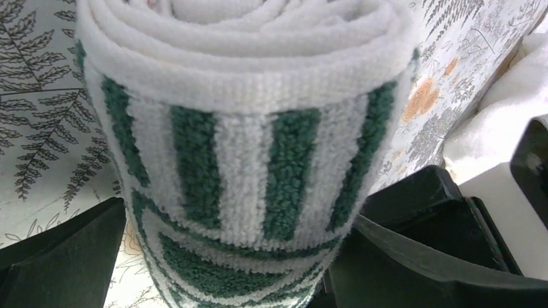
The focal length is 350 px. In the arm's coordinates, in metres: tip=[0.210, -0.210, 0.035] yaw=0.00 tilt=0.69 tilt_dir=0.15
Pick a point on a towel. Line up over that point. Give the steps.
Towel: pixel (247, 60)
Spot straight below the gripper: (179, 163)
Error right in the picture: about -0.020 m, after correcting for the viewing angle (in raw pixels, the point is right of the landing spot)
Error up in the picture: about 0.090 m
Picture right, in the arm's axes = (cos(yaw), sin(yaw)) = (cos(0.00), sin(0.00)) = (1.000, 0.000)
Picture up, in the arm's axes = (-sin(yaw), cos(yaw)) = (0.000, 1.000)
Move = error right * picture right + error up * picture up = -0.020 * (1.000, 0.000) + 0.090 * (0.000, 1.000) = (-0.020, 0.090) m
New position = tip + move = (0.210, -0.210) + (-0.020, 0.090) = (0.190, -0.120) m
Distance to move = sqrt((-0.020)^2 + 0.090^2) = 0.092 m
Lined up to begin with (within 0.02 m)? 0.092 >= 0.02, so no
